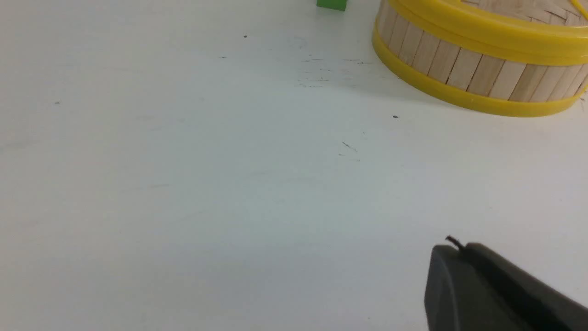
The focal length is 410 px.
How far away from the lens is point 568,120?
38.1 cm

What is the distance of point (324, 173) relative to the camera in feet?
0.973

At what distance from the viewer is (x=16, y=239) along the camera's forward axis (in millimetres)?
232

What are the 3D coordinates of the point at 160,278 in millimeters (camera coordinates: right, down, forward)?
(-73, 58, 225)

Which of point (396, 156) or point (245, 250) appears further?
point (396, 156)

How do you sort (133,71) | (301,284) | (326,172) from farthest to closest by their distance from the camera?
(133,71)
(326,172)
(301,284)

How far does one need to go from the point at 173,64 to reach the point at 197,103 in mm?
61

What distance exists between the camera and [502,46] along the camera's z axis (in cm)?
33.4

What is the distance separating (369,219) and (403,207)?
1.12 inches

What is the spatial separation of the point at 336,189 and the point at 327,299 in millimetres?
83

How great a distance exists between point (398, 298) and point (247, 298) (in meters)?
0.084

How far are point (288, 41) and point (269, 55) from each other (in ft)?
0.121

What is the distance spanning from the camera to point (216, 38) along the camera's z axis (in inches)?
16.29

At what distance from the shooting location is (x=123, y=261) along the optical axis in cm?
22.9

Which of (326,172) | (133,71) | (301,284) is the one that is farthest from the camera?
(133,71)

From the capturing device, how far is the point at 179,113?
0.325 metres

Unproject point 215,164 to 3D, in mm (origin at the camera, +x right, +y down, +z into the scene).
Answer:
(-57, -4, 291)

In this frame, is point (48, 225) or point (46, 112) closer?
point (48, 225)

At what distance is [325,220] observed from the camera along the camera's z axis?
266mm

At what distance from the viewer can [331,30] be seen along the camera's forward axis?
17.94 inches

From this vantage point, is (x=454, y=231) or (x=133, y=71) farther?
(x=133, y=71)

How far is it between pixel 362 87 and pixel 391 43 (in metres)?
0.057

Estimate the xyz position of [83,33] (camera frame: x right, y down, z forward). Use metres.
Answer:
(-0.199, -0.128, 0.391)
